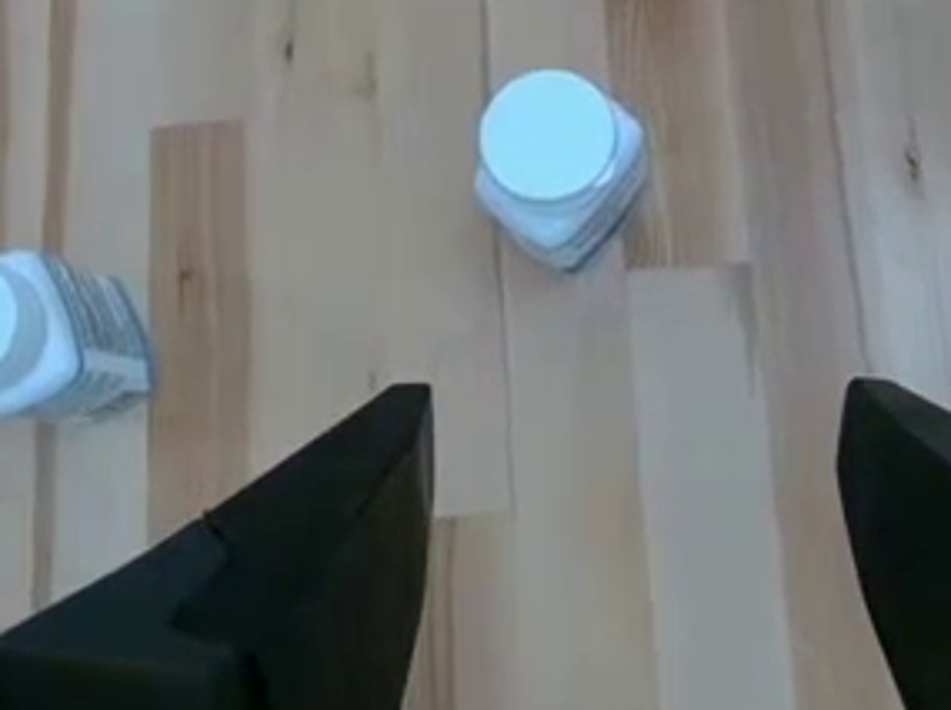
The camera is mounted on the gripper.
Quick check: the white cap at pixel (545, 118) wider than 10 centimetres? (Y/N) N.
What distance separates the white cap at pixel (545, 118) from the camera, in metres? Around 0.310 metres.
